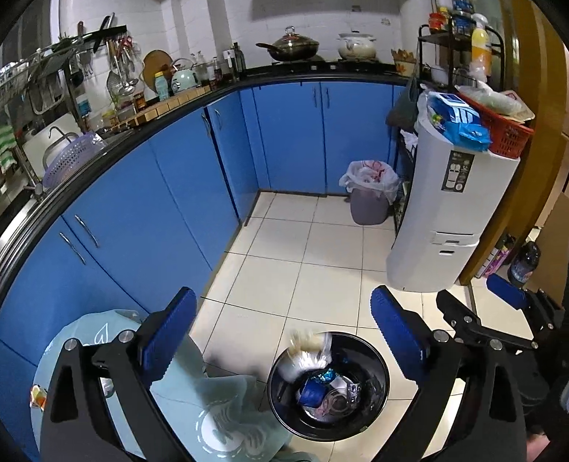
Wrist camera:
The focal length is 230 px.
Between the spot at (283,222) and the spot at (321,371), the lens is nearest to the spot at (321,371).
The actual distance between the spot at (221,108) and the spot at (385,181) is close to 0.884 m.
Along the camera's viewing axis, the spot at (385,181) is 1.055 m out.
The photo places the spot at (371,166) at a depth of 1.134 m.
